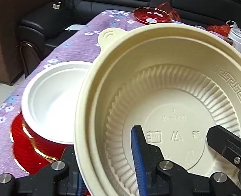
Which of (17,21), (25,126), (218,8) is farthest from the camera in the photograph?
(218,8)

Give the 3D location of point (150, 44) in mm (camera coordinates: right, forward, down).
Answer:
(22, 127, -39)

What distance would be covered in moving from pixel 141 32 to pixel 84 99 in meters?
0.06

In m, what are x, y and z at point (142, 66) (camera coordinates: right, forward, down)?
(0.017, 0.136, -0.024)

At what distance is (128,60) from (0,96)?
1552 millimetres

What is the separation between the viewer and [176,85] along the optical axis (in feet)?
0.48

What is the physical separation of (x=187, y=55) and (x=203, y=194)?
0.351 ft

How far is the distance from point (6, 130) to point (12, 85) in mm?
1393

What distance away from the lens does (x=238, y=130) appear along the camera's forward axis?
133mm

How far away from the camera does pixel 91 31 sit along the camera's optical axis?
555mm

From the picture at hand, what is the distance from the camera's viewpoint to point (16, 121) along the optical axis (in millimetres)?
231

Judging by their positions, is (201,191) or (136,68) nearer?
(201,191)

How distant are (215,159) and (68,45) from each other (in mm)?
457

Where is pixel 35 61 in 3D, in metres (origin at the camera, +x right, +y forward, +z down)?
(-0.701, 1.346, -0.296)

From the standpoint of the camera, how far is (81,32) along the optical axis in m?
0.55

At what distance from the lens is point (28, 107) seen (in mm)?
196

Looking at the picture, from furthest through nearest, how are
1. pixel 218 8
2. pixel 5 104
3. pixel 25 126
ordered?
pixel 218 8, pixel 5 104, pixel 25 126

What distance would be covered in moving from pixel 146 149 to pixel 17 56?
61.72 inches

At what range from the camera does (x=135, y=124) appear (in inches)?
5.31

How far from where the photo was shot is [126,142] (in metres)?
0.13

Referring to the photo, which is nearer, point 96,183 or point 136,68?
point 96,183

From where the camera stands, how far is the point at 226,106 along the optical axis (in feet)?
0.46
